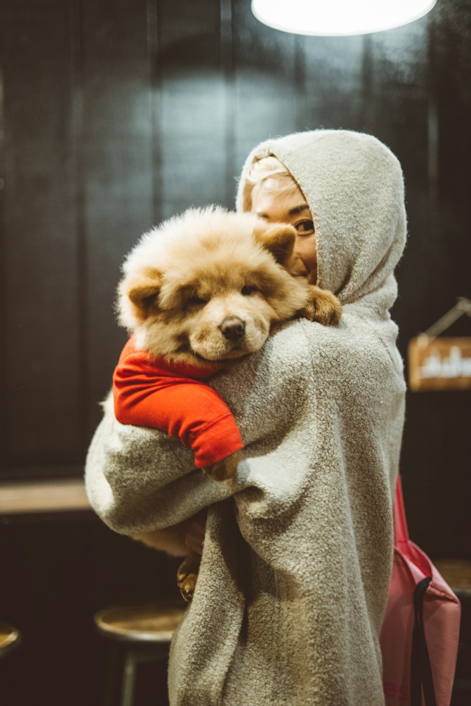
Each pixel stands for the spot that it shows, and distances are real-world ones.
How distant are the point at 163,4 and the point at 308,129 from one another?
0.97 m

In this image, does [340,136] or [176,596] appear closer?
[340,136]

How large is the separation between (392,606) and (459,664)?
120cm

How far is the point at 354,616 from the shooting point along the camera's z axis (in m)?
1.04

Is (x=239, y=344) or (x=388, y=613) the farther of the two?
(x=388, y=613)

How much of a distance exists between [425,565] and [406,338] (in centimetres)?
196

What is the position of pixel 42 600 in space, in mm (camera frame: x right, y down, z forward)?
(-894, 1146, 2621)

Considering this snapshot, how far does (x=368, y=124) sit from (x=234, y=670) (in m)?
2.85

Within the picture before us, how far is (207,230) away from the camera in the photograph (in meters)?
1.18

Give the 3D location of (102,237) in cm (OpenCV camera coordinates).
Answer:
(-68, -59, 292)

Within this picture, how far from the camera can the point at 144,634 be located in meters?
1.89

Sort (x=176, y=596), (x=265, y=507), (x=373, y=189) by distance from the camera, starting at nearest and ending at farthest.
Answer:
(x=265, y=507)
(x=373, y=189)
(x=176, y=596)

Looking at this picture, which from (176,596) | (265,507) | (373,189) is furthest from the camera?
(176,596)

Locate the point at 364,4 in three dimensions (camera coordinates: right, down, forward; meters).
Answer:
(0.46, -1.24, 2.02)

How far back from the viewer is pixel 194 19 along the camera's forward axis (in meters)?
2.92

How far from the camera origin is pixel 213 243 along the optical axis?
1.16 meters

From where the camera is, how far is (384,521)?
1143 mm

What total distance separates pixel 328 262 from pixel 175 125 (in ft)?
6.82

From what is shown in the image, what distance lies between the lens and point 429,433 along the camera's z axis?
319 cm

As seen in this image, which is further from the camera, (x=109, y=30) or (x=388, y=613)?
(x=109, y=30)

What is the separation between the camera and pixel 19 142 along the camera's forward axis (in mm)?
2830

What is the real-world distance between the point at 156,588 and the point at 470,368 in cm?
207

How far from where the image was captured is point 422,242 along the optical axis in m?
3.18
